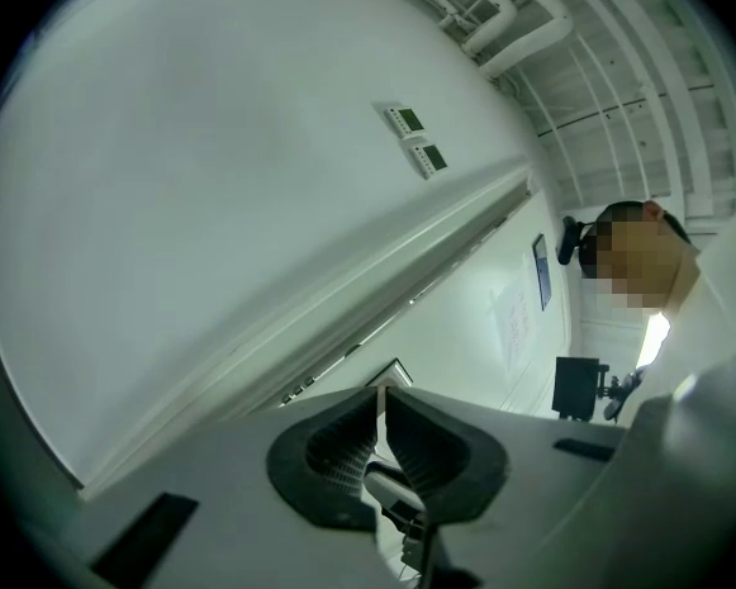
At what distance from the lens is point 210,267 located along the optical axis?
0.244 m

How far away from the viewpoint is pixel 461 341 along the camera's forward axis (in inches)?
14.44

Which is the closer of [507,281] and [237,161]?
[237,161]

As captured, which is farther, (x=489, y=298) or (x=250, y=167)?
(x=489, y=298)

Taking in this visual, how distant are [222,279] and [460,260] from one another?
41.6 cm

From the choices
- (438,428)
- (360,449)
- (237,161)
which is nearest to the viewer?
(438,428)

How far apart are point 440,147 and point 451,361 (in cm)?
49.0

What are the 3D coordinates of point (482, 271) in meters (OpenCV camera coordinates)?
(0.251, -0.050, 0.375)

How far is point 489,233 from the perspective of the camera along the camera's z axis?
0.381 meters

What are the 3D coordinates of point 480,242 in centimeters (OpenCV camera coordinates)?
(24.8, -11.5, 36.9)

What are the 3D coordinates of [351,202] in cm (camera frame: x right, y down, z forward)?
(-3.0, -15.8, 30.6)

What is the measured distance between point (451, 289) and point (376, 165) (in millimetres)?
279

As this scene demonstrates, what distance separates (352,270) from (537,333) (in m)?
0.652

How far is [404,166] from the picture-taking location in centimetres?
33.4

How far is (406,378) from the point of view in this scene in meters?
0.327

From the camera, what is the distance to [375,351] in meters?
0.303

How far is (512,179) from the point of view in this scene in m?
0.442

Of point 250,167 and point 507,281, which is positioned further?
point 507,281

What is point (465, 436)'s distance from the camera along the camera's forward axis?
2.01 inches

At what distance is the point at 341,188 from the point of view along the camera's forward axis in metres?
0.299

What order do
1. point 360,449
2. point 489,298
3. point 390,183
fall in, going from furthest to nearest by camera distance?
1. point 489,298
2. point 390,183
3. point 360,449

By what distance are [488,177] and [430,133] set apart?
202mm

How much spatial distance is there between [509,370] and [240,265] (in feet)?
2.242
